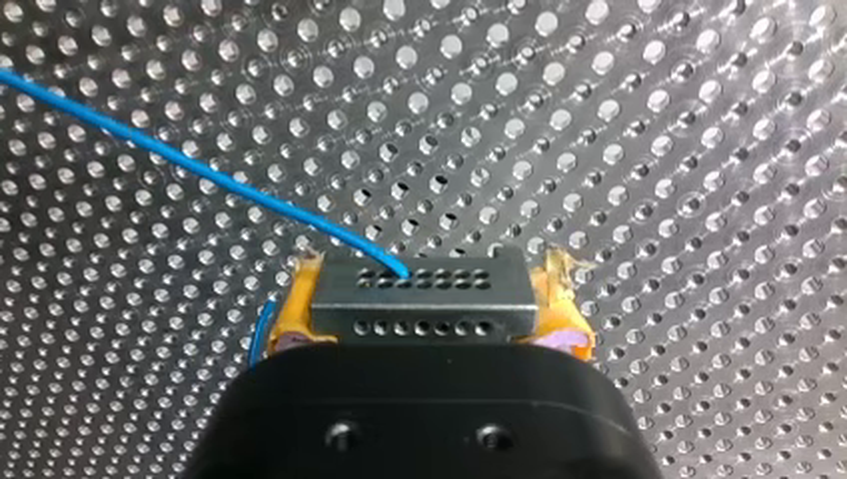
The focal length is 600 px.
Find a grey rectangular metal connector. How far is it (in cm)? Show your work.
Pixel: (462, 302)
Edge pixels: (313, 306), (532, 293)
Span in pixels = sqrt((532 - 313)^2 + (306 - 293)^2) = 219 px
True span: about 4.3 cm
Distance from the camera = focal length * true span / span in pixels = 600 * 4.3 / 219 = 11.8 cm
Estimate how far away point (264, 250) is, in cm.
33.1
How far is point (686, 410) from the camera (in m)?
0.33
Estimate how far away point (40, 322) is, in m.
0.39
